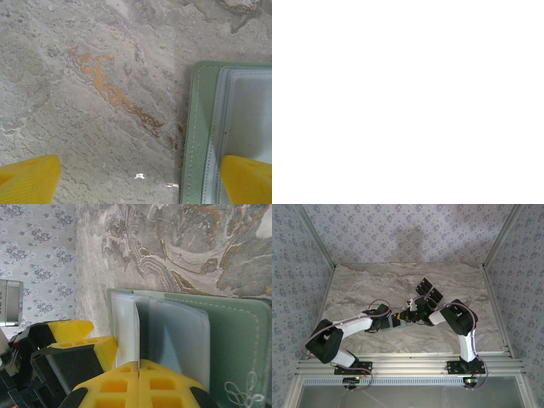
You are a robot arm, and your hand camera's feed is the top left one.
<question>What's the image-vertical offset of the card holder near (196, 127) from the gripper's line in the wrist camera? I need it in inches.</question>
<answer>Up by 0.7 inches.</answer>
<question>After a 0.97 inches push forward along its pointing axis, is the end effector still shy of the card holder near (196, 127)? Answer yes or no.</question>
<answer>No.</answer>
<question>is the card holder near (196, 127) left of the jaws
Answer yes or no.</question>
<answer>No.</answer>
